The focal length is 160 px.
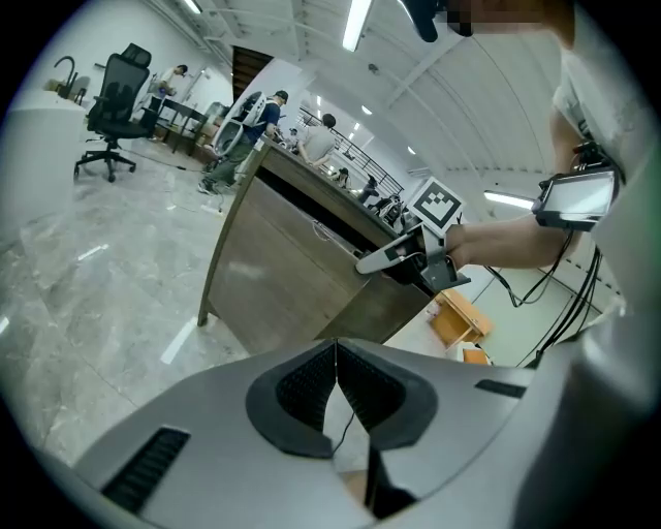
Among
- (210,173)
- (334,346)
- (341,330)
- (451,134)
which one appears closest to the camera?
(334,346)

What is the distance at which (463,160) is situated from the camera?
2132 millimetres

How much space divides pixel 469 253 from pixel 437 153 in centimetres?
369.5

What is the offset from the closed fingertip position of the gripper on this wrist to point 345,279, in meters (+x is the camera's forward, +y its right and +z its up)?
(0.189, 0.015, 0.019)

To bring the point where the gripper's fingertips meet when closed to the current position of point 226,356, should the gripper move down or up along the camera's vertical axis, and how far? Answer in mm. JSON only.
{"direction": "down", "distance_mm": 351}

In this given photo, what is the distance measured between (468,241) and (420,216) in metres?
0.105

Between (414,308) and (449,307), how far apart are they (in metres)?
3.250

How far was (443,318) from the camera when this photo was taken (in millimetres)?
2866

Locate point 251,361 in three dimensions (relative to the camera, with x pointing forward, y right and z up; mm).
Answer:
(71, -45, -54)

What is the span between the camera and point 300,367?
7.0cm

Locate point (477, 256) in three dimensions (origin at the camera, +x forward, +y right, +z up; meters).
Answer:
(0.213, 0.248, 0.008)

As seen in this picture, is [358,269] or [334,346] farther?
[358,269]

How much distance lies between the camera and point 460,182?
2.634 m

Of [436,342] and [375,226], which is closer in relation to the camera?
[375,226]

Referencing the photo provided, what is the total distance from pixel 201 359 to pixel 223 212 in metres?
1.473

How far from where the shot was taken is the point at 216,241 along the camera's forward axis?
1.032 meters

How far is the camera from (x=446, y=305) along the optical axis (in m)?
2.937

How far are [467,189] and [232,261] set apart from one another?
4272mm

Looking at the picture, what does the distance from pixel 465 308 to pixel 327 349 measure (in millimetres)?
3944

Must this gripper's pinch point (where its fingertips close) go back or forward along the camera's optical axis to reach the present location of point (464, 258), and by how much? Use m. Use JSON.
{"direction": "forward", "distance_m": 0.104}

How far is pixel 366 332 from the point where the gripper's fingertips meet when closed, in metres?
0.571

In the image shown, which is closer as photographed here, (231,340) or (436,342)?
(231,340)

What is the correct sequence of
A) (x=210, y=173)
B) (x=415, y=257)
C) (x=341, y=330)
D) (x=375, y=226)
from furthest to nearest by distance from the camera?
(x=210, y=173) > (x=341, y=330) > (x=375, y=226) > (x=415, y=257)

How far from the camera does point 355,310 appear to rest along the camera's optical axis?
0.553 meters

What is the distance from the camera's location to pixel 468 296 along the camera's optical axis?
9.740 ft

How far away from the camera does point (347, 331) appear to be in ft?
1.959

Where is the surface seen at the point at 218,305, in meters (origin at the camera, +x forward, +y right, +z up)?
(0.455, -0.396, -0.151)
